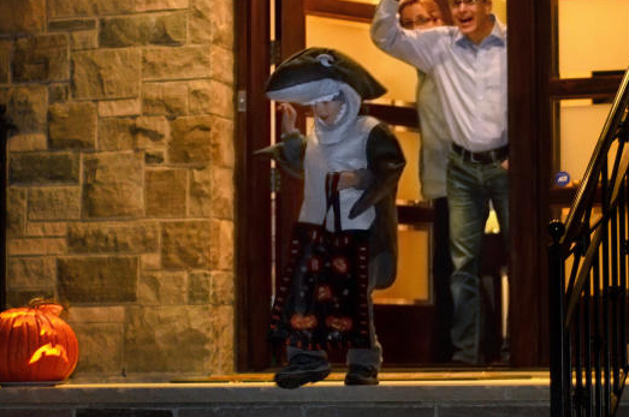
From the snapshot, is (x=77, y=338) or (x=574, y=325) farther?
(x=77, y=338)

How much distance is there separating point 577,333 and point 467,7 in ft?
16.3

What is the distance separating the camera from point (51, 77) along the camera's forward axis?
1280cm

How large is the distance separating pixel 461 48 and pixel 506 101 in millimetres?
561

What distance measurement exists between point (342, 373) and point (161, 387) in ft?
7.80

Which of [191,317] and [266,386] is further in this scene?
[191,317]

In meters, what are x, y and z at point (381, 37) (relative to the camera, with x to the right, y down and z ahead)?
(0.31, -0.78, 13.32)

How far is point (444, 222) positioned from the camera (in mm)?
13500

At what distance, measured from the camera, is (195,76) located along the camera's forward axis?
12.5 meters

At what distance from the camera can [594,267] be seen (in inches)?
351

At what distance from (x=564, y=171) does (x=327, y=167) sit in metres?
2.55

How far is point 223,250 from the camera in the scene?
12.6 metres

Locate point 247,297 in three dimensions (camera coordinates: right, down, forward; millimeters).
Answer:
(-294, 388, 12760)

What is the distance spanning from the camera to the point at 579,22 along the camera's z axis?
12870 millimetres

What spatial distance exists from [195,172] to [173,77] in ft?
1.46

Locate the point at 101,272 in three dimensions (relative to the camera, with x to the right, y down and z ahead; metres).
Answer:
(-0.91, 0.27, 12.53)

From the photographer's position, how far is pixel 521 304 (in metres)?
12.6

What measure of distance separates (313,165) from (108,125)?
225 cm

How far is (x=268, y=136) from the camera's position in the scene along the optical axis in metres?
13.0

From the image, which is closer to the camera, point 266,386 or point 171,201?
point 266,386

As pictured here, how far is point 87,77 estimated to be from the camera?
12.7 metres
